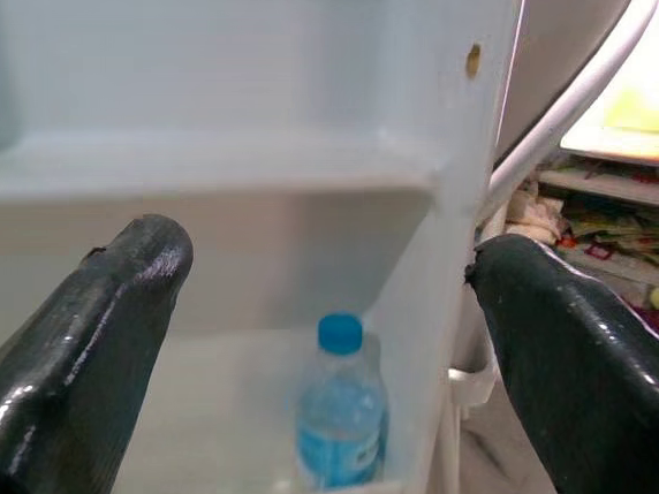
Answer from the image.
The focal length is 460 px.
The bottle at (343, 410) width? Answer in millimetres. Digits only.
64
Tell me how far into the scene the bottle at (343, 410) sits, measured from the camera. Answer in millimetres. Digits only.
321
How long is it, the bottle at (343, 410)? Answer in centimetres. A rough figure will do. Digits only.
12
